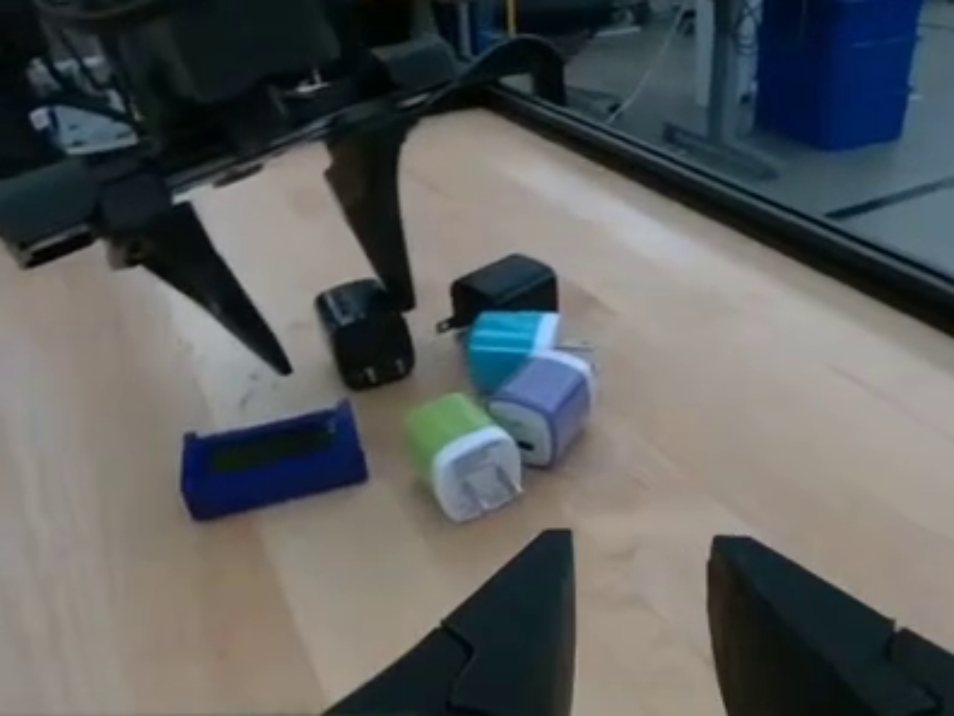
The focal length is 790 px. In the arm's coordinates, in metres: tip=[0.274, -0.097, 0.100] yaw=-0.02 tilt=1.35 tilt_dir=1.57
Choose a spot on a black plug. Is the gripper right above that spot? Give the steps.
Black plug: at (514, 285)
Spot straight below the gripper: below the image
Offset right in the image ≈ -0.038 m
Offset up in the image ≈ 0.239 m
Image right, in the arm's axes = (cos(yaw), sin(yaw)) = (cos(-0.02), sin(-0.02)) = (1.000, -0.020)
Image up, in the arm's axes = (-sin(yaw), cos(yaw)) = (0.020, 1.000)
Move = offset right × image right + offset up × image up = -0.038 × (1.000, -0.020) + 0.239 × (0.020, 1.000) = (-0.033, 0.240) m
New position = tip + move = (0.274, -0.097) + (-0.033, 0.240) = (0.241, 0.143) m
Distance to move = √((-0.033)² + 0.240²) = 0.242 m
Lined up (within 0.02 m)? 0.242 ≥ 0.02, so no
